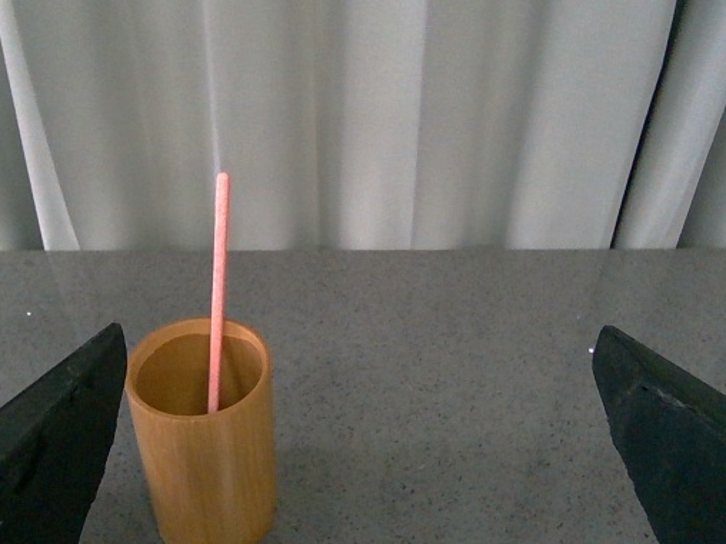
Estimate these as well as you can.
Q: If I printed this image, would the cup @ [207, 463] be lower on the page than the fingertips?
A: yes
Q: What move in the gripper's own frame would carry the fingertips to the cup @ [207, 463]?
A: left 5.8 centimeters, then down 19.5 centimeters, then forward 11.7 centimeters
